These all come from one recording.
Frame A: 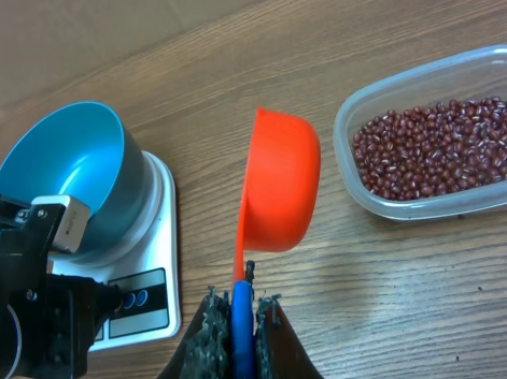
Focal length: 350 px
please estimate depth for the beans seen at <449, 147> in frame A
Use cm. ~26.5 centimetres
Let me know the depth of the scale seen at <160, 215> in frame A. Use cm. ~36.3 centimetres
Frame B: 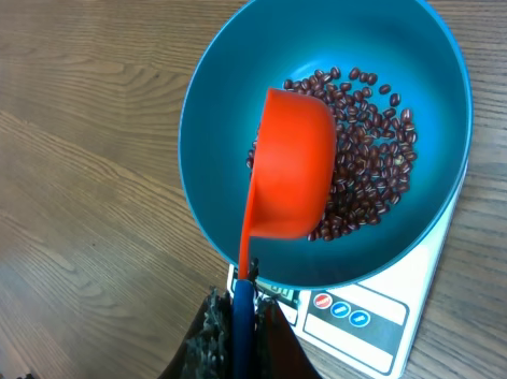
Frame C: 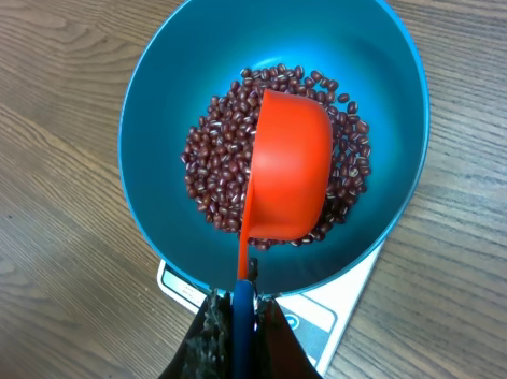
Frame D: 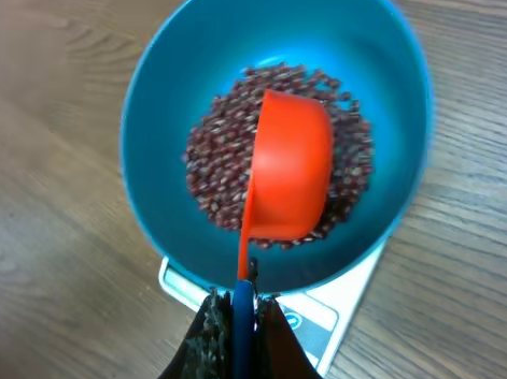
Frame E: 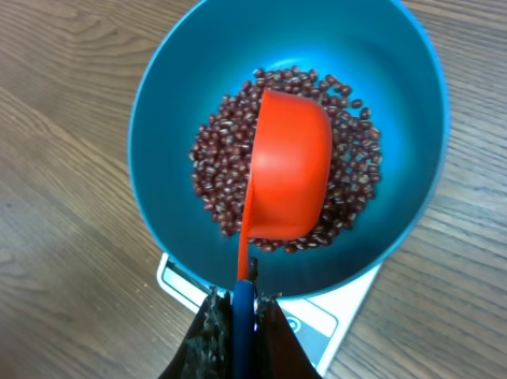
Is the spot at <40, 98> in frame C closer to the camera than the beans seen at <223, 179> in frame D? nope
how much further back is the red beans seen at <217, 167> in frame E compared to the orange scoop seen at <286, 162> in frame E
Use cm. ~8.2 centimetres
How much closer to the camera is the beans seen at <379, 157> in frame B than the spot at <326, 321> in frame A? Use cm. 7.4 centimetres
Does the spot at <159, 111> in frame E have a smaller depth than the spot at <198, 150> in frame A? yep
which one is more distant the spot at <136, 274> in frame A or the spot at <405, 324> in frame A the spot at <136, 274> in frame A
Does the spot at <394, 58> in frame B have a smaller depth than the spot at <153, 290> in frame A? yep
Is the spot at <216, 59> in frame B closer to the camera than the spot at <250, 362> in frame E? nope
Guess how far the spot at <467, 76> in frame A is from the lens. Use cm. ~27.3 centimetres
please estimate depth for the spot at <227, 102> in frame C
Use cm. ~24.0 centimetres
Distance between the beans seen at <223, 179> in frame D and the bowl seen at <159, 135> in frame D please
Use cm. ~5.2 centimetres
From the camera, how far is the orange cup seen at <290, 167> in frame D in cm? ~14.3 centimetres
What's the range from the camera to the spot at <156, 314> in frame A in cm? ~32.4 centimetres
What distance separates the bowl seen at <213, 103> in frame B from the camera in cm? ~24.1 centimetres
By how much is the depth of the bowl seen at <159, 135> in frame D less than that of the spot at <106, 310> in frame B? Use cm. 21.1 centimetres
